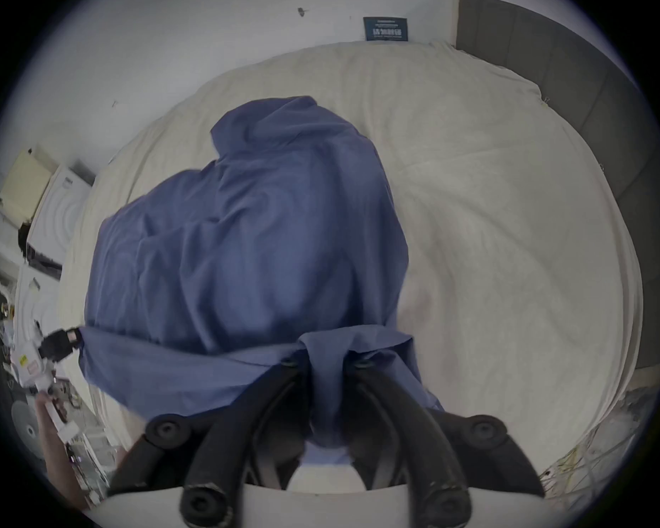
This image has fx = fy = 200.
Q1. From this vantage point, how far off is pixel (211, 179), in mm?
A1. Maybe 209 millimeters.

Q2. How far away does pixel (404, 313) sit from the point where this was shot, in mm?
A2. 146 millimeters or so.

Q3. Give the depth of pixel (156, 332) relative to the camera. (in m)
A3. Roughly 0.154 meters.

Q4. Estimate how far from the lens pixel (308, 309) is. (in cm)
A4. It's 14.9 centimeters away.

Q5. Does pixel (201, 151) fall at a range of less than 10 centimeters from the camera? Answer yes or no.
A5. no

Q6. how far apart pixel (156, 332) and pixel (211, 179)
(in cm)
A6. It comes to 19.1 centimeters.

